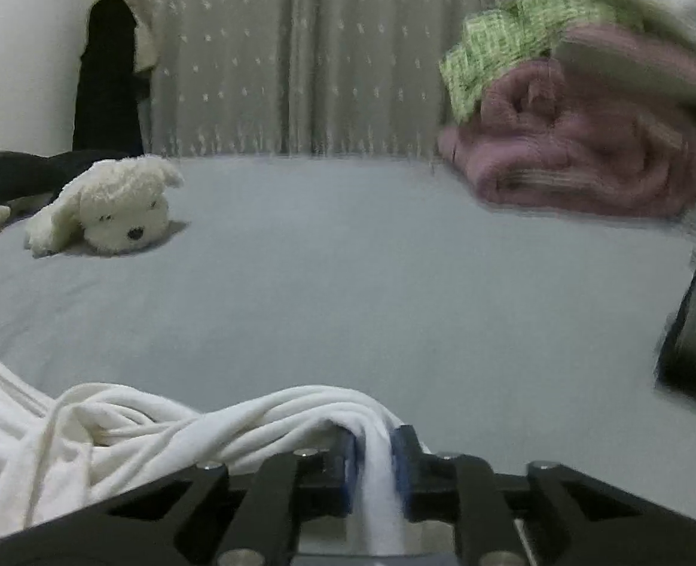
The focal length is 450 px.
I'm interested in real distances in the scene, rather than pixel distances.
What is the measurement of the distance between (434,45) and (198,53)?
4.221 ft

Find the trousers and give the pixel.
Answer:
(141,430)

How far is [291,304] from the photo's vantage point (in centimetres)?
37.5

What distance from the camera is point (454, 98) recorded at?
3.229 ft

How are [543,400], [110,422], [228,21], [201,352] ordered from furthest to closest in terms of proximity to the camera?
1. [228,21]
2. [201,352]
3. [543,400]
4. [110,422]

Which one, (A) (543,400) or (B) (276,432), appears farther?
(A) (543,400)

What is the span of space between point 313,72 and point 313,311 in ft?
7.034

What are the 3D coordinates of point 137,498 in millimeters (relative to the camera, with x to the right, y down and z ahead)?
(-41, 40, 71)

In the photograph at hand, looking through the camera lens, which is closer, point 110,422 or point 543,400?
point 110,422

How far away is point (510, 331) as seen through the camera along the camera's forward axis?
13.26 inches

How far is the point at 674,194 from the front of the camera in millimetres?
738

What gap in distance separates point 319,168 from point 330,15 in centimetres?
143.5

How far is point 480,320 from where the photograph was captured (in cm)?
35.4

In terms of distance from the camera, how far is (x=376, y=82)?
2.197 metres

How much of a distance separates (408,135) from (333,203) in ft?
5.576

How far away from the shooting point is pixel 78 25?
6.282 feet

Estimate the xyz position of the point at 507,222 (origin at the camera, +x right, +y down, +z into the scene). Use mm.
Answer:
(252, -99, 673)

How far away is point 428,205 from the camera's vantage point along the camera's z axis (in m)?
0.758
